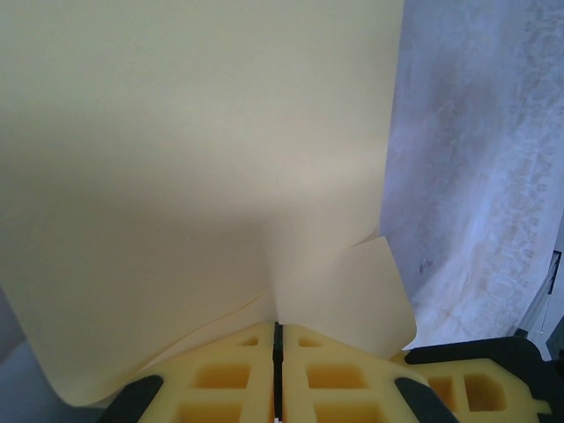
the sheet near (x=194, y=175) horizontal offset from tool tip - Left by 1.7 centimeters
